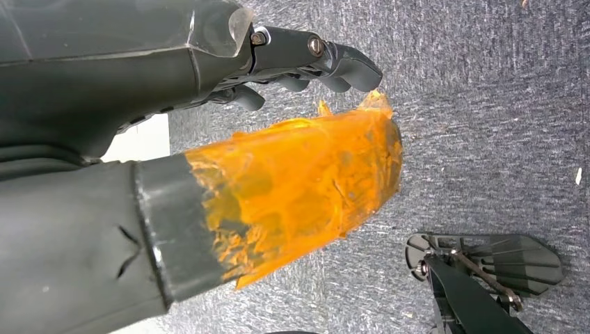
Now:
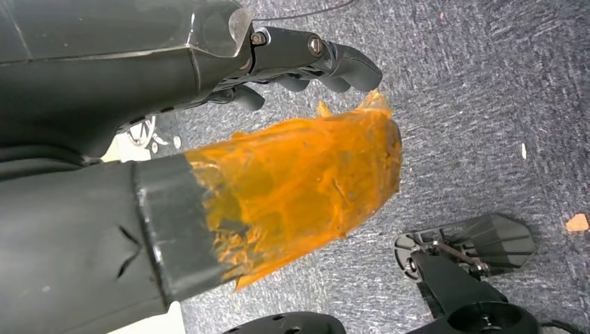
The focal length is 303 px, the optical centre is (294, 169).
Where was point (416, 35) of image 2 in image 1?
[486, 22]
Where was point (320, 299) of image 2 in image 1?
[316, 277]
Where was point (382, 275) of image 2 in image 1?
[386, 268]
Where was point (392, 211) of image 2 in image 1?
[412, 208]
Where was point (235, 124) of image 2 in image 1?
hidden
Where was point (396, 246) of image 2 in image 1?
[408, 244]
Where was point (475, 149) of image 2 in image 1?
[522, 162]
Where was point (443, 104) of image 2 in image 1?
[498, 106]
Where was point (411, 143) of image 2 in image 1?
[450, 142]
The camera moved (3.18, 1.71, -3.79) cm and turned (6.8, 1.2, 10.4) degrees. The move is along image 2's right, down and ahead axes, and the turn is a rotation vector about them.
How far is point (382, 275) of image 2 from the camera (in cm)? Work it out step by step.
Match in image 1: (386, 268)
Lens distortion: small
Without the rotation = (386, 268) rotated by (-6.8, -1.2, -10.4) degrees = (403, 290)
Parallax in x = 403 - 382 = 21 px
Pixels from centre = 403 - 294 = 109 px
Depth = (focal length · move right - pixels from centre · move ahead) / parallax = (303 · 3.18 - 109 · (-3.79)) / 21 = (963.54 - (-413.11)) / 21 = 1376.65 / 21 = 65.6 cm
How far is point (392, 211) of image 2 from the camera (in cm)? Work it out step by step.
Match in image 1: (412, 208)
Lens distortion: small
Without the rotation = (412, 208) rotated by (-6.8, -1.2, -10.4) degrees = (415, 223)
Parallax in x = 415 - 392 = 23 px
Pixels from centre = 415 - 294 = 121 px
Depth = (focal length · move right - pixels from centre · move ahead) / parallax = (303 · 3.18 - 121 · (-3.79)) / 23 = (963.54 - (-458.59)) / 23 = 1422.13 / 23 = 61.8 cm
